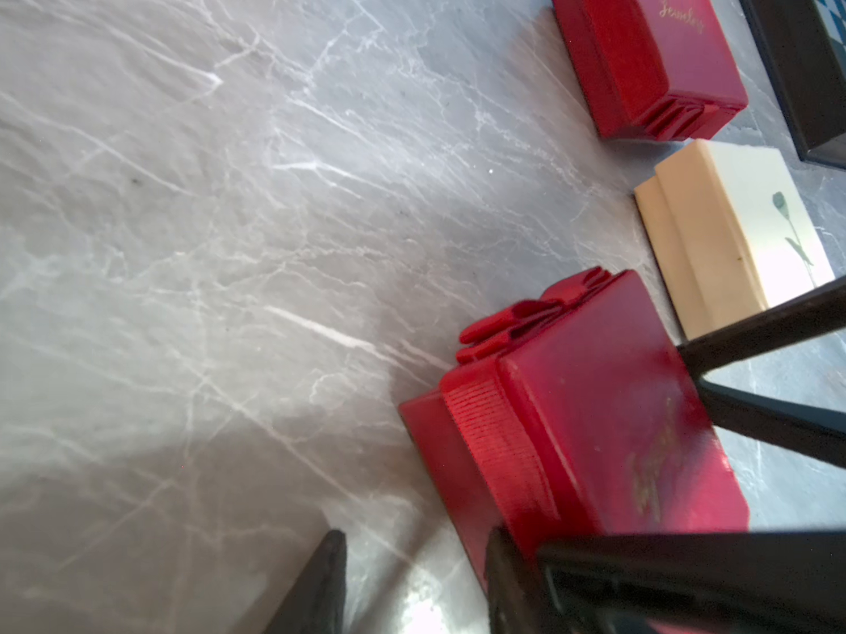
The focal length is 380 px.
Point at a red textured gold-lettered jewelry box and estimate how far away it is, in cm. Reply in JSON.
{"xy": [651, 58], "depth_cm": 16.7}
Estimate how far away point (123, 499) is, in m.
0.083
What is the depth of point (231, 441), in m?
0.094
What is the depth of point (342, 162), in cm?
12.6
